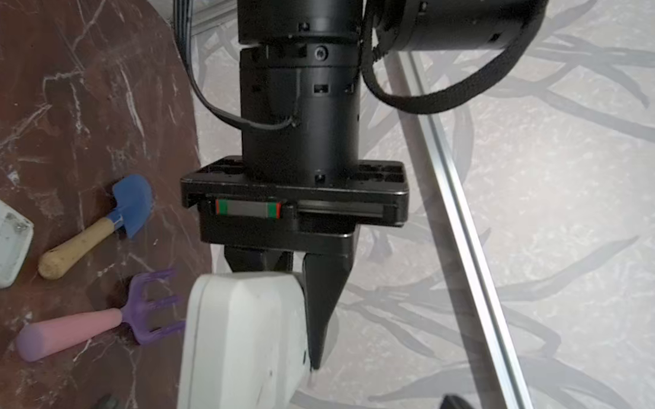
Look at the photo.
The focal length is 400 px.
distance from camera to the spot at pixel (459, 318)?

Maybe 60.6 cm.

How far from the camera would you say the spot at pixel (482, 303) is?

It's about 57.2 cm away.

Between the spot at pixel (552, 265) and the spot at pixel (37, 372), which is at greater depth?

It would be the spot at pixel (552, 265).

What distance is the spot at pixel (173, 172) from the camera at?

It's 58.2 cm away.

